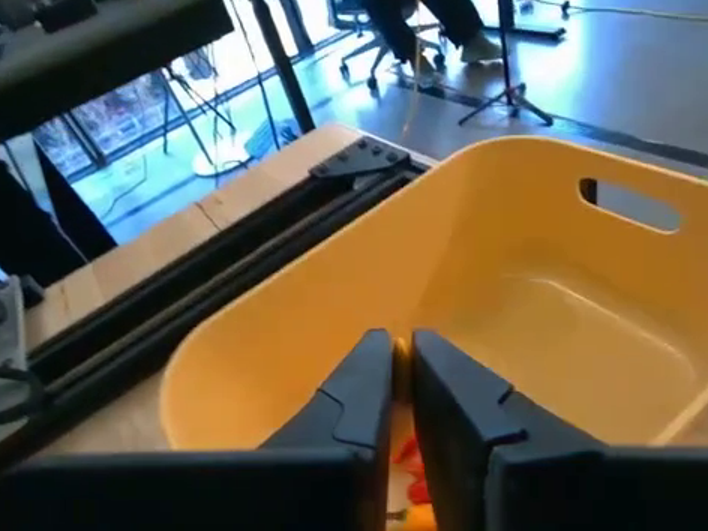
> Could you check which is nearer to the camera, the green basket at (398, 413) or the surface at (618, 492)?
I don't see the green basket anywhere in the frame.
> please estimate depth for the yellow-orange basket at (623, 326)
Answer in millimetres.
Estimated at 224 mm.
